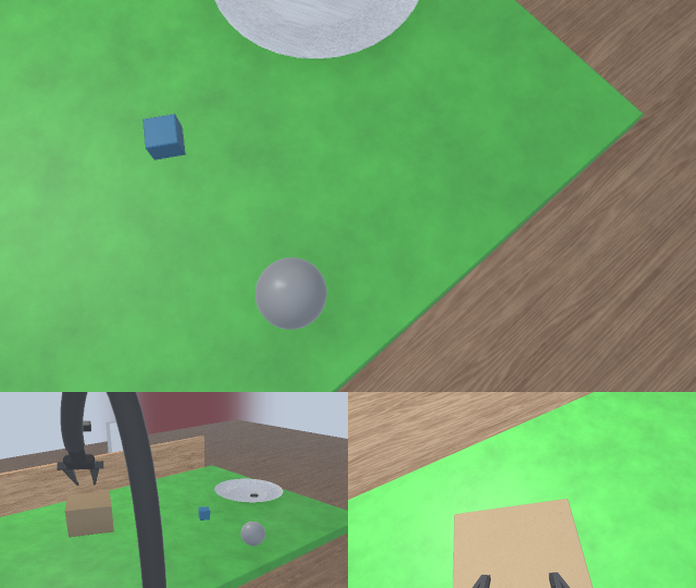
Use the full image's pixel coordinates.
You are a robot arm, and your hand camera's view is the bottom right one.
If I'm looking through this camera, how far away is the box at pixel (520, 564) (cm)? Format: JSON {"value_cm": 21.8}
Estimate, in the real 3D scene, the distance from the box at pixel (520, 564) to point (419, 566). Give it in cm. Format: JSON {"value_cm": 17.0}
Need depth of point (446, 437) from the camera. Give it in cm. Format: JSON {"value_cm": 46.2}
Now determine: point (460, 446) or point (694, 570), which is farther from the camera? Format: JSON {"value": "point (460, 446)"}
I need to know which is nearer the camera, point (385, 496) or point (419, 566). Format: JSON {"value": "point (419, 566)"}
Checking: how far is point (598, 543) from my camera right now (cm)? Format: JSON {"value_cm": 31.3}
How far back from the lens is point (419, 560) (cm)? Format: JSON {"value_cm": 30.7}
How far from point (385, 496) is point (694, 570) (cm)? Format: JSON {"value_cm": 47.8}
